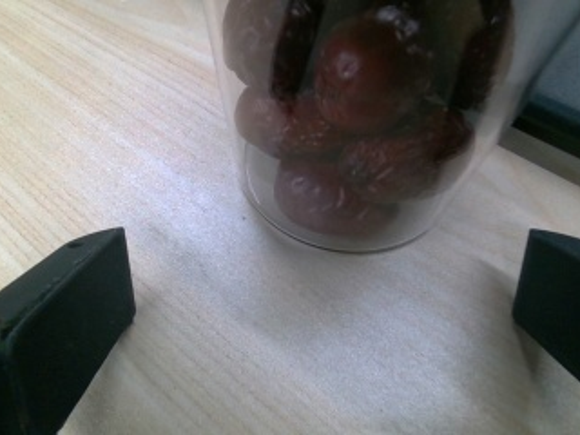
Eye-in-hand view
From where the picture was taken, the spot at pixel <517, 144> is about 12.0 cm away.
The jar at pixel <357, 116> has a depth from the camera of 5.8 cm.
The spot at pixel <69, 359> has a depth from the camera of 6.5 cm.
